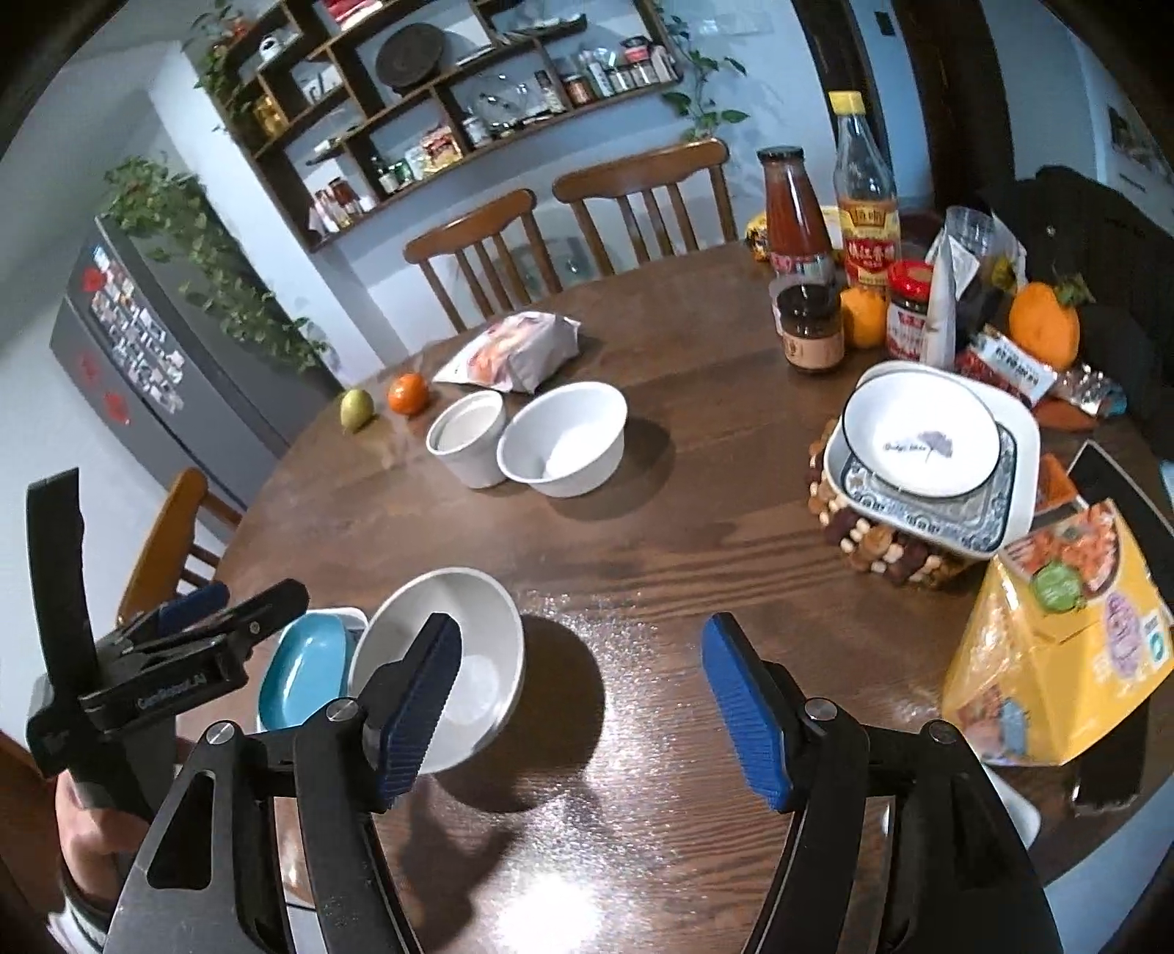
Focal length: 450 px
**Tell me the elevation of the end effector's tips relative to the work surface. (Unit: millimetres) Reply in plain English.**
I'd estimate 155 millimetres.

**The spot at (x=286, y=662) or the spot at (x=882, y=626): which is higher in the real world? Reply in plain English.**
The spot at (x=286, y=662) is higher.

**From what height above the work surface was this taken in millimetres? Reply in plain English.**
The camera is at 268 millimetres.

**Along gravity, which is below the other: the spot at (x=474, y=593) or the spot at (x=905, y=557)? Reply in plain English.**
It's the spot at (x=905, y=557).

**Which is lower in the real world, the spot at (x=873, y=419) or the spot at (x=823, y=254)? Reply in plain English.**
It's the spot at (x=873, y=419).

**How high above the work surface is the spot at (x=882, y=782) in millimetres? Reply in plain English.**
It's 170 millimetres up.

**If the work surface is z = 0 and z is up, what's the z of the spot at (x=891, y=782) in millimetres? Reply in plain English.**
It's 170 millimetres up.

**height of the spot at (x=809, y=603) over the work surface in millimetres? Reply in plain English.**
It's 0 millimetres up.

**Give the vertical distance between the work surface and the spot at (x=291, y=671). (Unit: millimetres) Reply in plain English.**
Its height is 17 millimetres.

